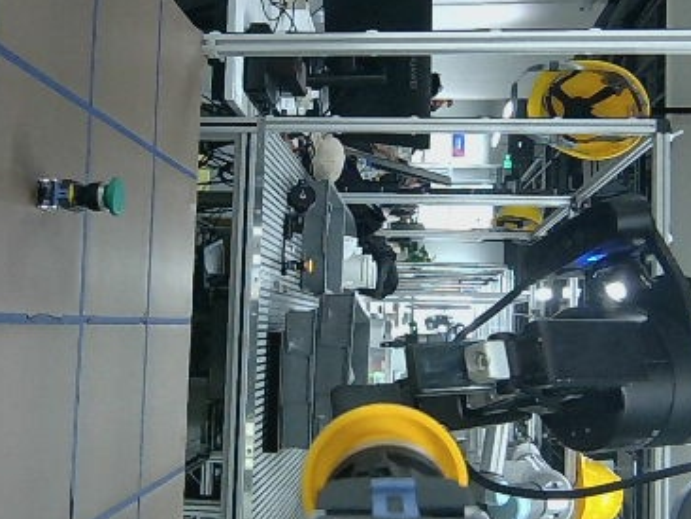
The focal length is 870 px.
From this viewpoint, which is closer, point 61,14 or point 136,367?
point 61,14

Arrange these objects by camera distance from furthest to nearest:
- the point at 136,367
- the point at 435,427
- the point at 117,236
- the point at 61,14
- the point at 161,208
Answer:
1. the point at 161,208
2. the point at 136,367
3. the point at 117,236
4. the point at 61,14
5. the point at 435,427

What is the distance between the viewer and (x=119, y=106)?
1072mm

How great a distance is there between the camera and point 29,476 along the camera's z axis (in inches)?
33.81

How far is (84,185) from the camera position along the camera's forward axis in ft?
2.986

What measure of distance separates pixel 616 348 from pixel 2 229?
23.14 inches

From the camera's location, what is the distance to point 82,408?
987 millimetres

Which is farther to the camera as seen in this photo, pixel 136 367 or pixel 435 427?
pixel 136 367

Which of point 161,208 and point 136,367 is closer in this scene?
point 136,367

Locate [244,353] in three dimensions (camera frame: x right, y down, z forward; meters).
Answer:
(-0.207, 0.193, 1.782)

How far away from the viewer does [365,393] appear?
0.341m

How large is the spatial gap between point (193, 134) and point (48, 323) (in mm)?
598

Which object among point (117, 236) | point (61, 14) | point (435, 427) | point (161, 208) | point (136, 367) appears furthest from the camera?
point (161, 208)

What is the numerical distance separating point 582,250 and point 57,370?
63.5cm

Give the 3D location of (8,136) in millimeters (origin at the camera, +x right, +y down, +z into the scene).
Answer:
(-307, -112, 790)

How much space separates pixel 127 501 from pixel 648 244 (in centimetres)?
89.3

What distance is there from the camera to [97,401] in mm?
1033

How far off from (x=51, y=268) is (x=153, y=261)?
1.127 feet

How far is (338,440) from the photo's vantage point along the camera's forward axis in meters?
0.204

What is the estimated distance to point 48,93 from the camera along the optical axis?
0.869 m

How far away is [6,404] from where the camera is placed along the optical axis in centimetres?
80.3

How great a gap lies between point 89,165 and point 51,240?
0.127m

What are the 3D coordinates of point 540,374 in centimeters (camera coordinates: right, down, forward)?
(8.1, 4.8, 36.3)
